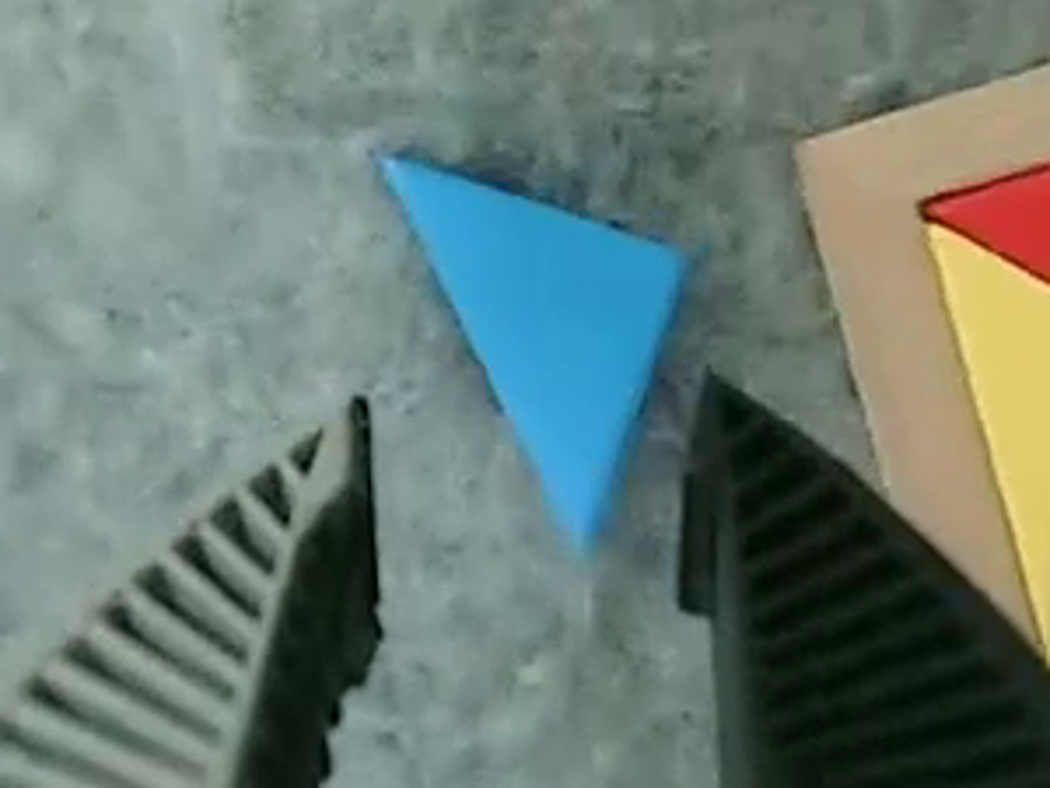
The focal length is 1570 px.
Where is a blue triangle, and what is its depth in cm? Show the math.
Location: (554, 316)
Endpoints: (477, 356), (679, 253)
Span in the image = √((679 − 477)² + (356 − 253)²) = 227 px
Real span ≈ 2.4 cm
Depth = focal length × real span / span in the image = 1570 × 2.4 / 227 = 16.6 cm
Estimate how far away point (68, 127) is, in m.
0.17
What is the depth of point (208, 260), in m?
0.17
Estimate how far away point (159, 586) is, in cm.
10.2
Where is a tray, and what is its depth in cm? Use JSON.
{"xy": [869, 299], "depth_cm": 16.9}
